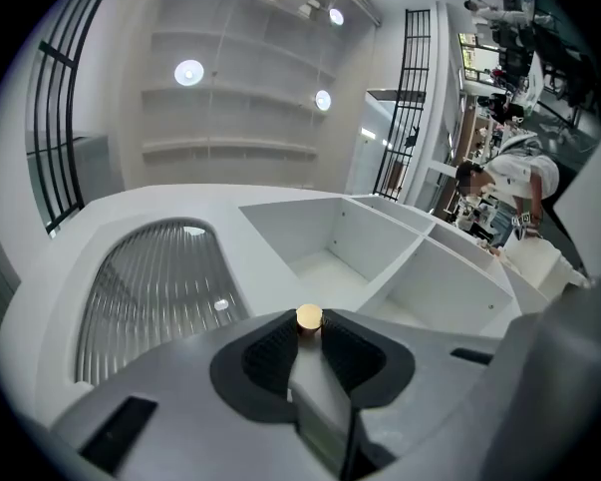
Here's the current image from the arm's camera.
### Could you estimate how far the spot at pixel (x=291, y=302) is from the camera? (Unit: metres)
Roughly 0.134 m.

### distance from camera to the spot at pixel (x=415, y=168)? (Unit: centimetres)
Close to 300.8 cm.

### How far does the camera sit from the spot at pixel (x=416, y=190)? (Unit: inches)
125.3 in from the camera.

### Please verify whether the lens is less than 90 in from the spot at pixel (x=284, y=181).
nope

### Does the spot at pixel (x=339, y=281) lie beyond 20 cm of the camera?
yep

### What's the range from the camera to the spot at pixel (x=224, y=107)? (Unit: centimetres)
Estimated at 295.0 cm.

